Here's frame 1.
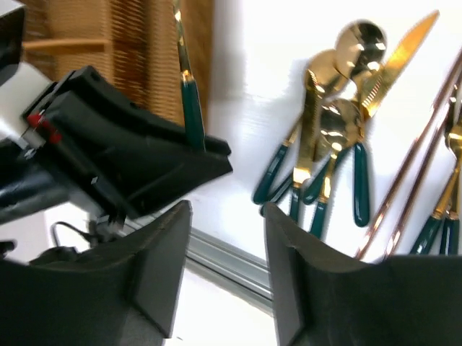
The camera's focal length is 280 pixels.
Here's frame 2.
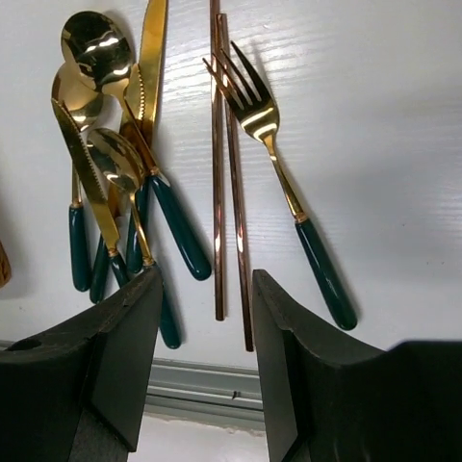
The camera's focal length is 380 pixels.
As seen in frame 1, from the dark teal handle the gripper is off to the left.
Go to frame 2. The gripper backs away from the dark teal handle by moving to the left.
